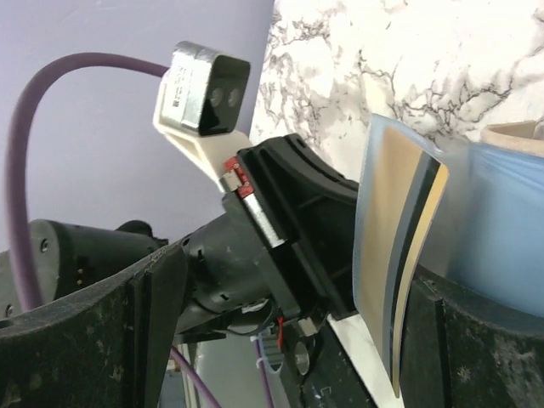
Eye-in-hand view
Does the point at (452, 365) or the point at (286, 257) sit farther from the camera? the point at (286, 257)
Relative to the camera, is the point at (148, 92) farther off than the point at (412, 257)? yes
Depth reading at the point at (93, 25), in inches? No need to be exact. about 19 inches
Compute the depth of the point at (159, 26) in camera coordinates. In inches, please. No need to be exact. about 20 inches
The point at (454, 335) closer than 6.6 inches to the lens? yes
